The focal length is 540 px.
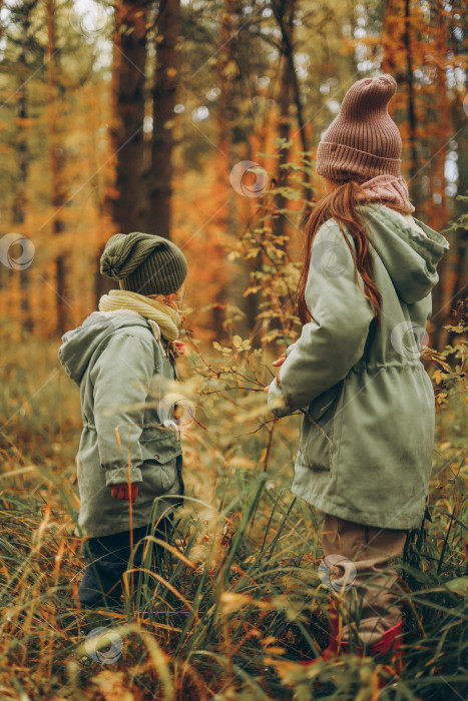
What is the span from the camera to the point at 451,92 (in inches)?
214

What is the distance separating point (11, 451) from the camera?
4.23 metres

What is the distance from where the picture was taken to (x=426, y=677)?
1505mm

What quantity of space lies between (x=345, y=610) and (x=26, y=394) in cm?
483

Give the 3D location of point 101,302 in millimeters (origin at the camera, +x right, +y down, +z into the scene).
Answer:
(-558, -201, 2291)

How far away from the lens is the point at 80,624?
1954mm

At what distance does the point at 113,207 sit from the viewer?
232 inches

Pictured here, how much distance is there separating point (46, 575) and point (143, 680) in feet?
2.63

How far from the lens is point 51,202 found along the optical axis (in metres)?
13.5

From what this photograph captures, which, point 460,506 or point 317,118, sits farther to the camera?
point 317,118

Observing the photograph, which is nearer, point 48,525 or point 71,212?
point 48,525

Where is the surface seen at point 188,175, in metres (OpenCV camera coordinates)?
(-1.37, -5.32, 16.52)

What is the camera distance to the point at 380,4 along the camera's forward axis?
4988 millimetres

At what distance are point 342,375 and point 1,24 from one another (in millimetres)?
4928

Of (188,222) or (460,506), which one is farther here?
(188,222)

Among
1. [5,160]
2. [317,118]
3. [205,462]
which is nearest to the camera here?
[205,462]

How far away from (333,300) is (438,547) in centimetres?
139

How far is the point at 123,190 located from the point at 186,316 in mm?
3491

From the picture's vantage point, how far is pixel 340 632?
1.65 metres

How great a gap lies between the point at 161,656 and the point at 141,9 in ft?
16.5

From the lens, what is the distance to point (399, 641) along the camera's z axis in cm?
176

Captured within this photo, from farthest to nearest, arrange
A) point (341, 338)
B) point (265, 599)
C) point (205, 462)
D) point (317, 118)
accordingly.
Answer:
point (317, 118), point (205, 462), point (265, 599), point (341, 338)

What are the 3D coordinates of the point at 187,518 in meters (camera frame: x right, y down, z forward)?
(-0.21, 0.76, 2.45)
